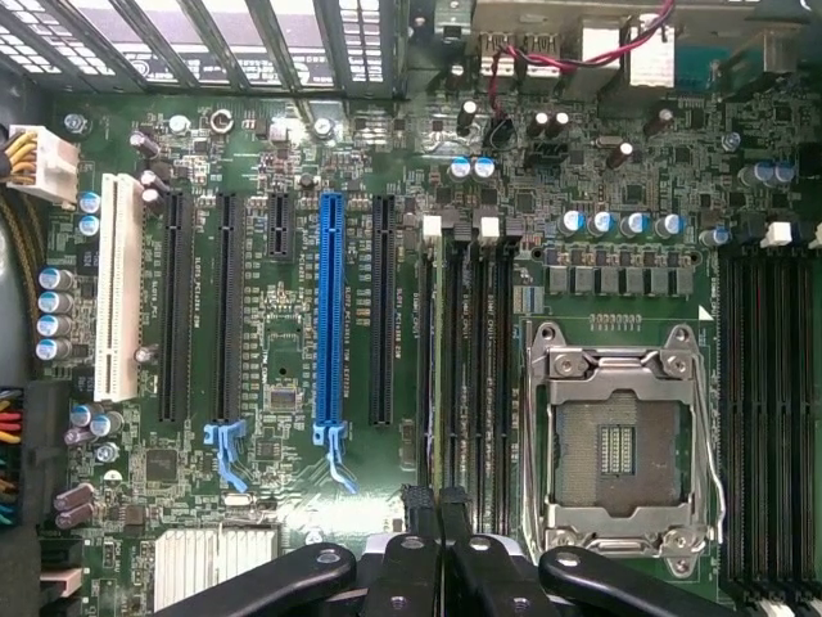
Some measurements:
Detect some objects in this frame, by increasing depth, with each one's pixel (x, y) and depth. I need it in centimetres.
1. cylindrical capacitor: [68, 519], 18.8 cm
2. white PCI slot: [121, 217], 19.0 cm
3. cylindrical capacitor: [48, 325], 19.2 cm
4. cylindrical capacitor: [105, 424], 19.2 cm
5. cylindrical capacitor: [49, 302], 19.3 cm
6. blue PCI slot: [329, 428], 19.3 cm
7. cylindrical capacitor: [52, 278], 19.3 cm
8. cylindrical capacitor: [82, 494], 19.4 cm
9. black PCI slot: [177, 248], 19.6 cm
10. cylindrical capacitor: [537, 125], 19.9 cm
11. cylindrical capacitor: [483, 169], 20.0 cm
12. cylindrical capacitor: [663, 118], 20.0 cm
13. cylindrical capacitor: [620, 153], 20.0 cm
14. black PCI slot: [229, 275], 20.1 cm
15. cylindrical capacitor: [459, 170], 20.1 cm
16. cylindrical capacitor: [569, 223], 20.2 cm
17. cylindrical capacitor: [671, 225], 20.2 cm
18. cylindrical capacitor: [632, 225], 20.2 cm
19. cylindrical capacitor: [599, 224], 20.2 cm
20. black PCI slot: [383, 257], 20.3 cm

